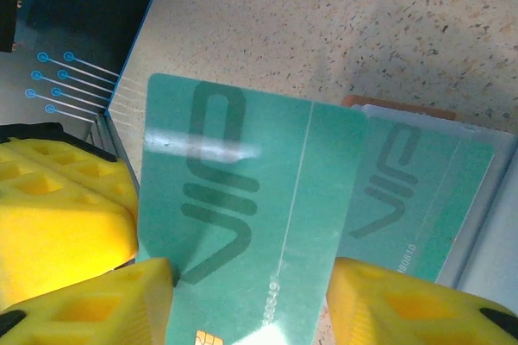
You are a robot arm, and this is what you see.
<question>Which way does the teal card at (419, 178) slide in the picture if it's pulled away from the teal-green card at (251, 171), right or left?</question>
<answer>right</answer>
<question>If a cover slid in from the right edge of the image, would the teal card at (419, 178) be hidden after or before the teal-green card at (251, 171)?</question>
<answer>before</answer>
<question>If both were the same real size, which would look smaller in the photo: the teal-green card at (251, 171) or the teal card at (419, 178)?</question>
<answer>the teal card</answer>
